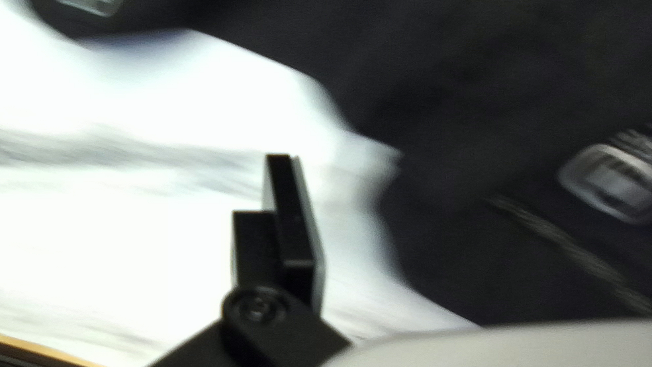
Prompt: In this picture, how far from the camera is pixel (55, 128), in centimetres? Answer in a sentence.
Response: Relative to the camera, pixel (55, 128) sits at a depth of 28.2cm.

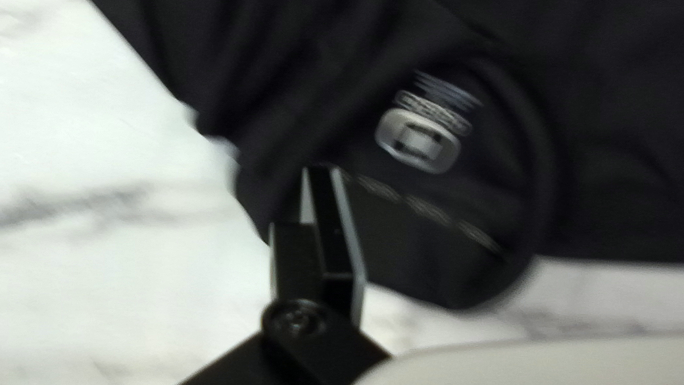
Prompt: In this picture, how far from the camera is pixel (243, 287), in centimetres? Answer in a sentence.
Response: Relative to the camera, pixel (243, 287) sits at a depth of 40.8cm.

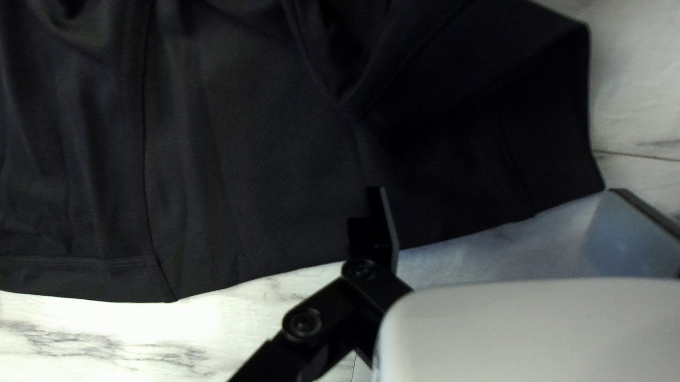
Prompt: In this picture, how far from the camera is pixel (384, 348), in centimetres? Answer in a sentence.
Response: Relative to the camera, pixel (384, 348) sits at a depth of 6.9cm.

